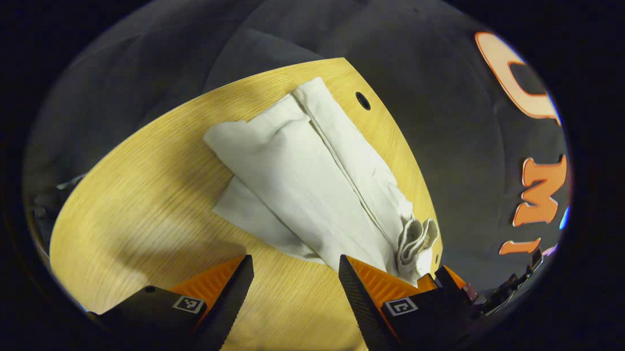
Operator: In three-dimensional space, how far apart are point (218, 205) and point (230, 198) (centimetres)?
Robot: 1.3 cm
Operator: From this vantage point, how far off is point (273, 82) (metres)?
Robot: Estimated at 0.215 m.
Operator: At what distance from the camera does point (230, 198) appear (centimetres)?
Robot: That's 14.4 cm.
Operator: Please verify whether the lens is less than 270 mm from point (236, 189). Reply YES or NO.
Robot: YES.
